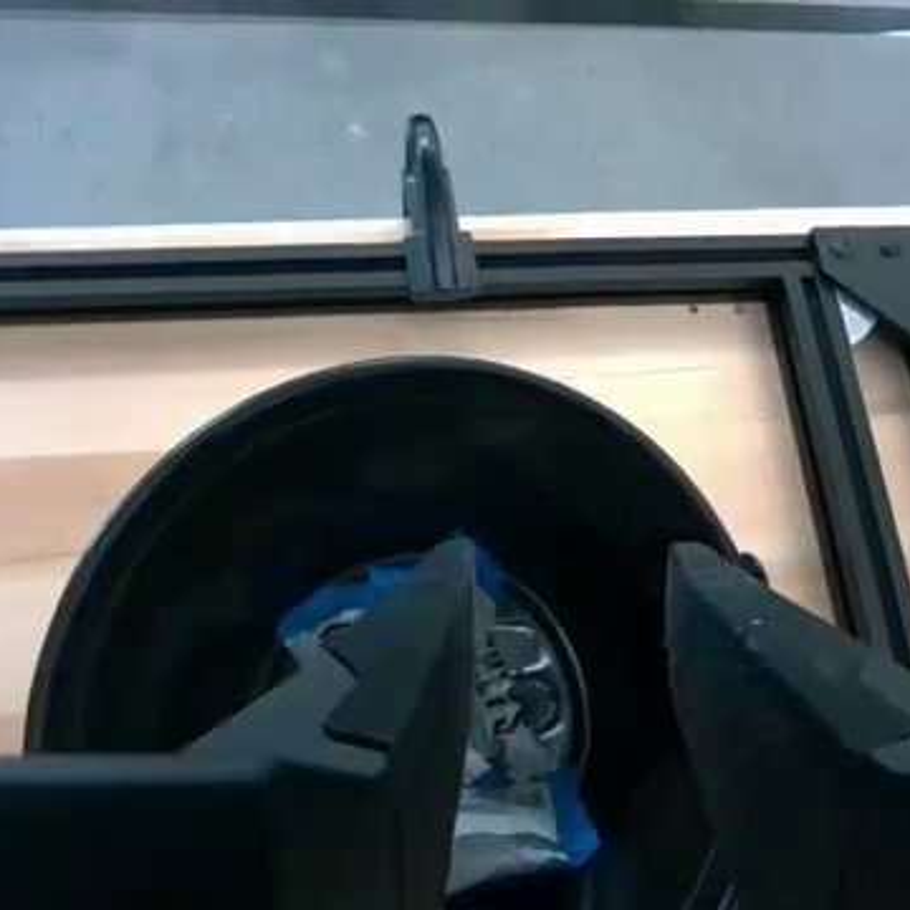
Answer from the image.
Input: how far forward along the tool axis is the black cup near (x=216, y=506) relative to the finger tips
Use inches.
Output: The black cup near (x=216, y=506) is 3.1in ahead.
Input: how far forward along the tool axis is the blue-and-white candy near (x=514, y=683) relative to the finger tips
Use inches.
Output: The blue-and-white candy near (x=514, y=683) is 4.5in ahead.
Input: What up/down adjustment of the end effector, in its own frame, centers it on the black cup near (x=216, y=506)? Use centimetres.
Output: Go 2.4cm down.
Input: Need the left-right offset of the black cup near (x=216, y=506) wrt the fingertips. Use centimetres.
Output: Looks like 7.9cm left.
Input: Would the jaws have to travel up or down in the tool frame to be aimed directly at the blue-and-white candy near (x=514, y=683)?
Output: It's down.
